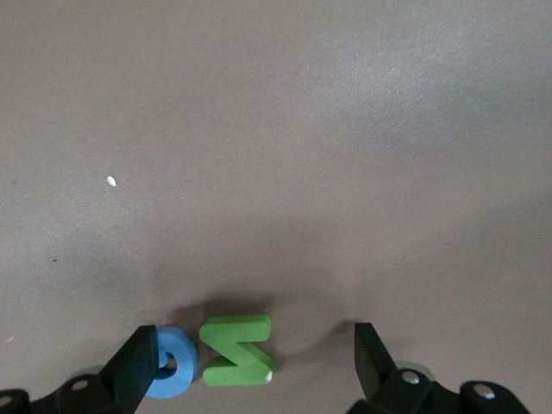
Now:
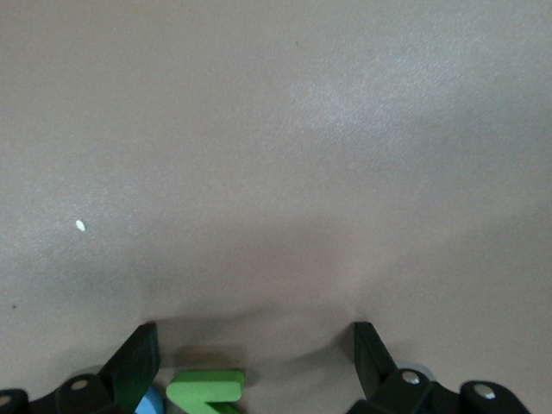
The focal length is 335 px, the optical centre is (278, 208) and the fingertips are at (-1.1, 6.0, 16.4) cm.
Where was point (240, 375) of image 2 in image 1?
[267, 318]
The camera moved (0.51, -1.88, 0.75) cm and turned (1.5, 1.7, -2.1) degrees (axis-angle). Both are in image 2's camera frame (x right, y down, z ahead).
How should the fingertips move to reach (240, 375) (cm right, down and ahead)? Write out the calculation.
In image 1: (267, 318)
Lens distortion: small
Without the rotation = (267, 318) rotated by (-1.5, -1.7, 2.1) degrees = (253, 327)
Disparity in y = 327 - 375 = -48 px
Pixels from centre = 327 - 208 = 119 px
Depth = (focal length * move down - pixels from centre * move ahead) / disparity = (335 * (-1.88) - 119 * 0.75) / (-48) = (-629.8 - 89.25) / (-48) = -719.05 / (-48) = 15.0 cm
Right of the camera = (x - centre x) * depth / focal length = (240 - 278) * 15.0 / 335 = -1.7 cm
Down from the camera = (y - centre y) * depth / focal length = (375 - 208) * 15.0 / 335 = 7.5 cm
Offset = (right, down, depth) - fingertips = (-1.7, 7.5, 15.0) - (-1.1, 6.0, 16.4) = (-0.6, 1.5, -1.4) cm
Between the fingers? maybe
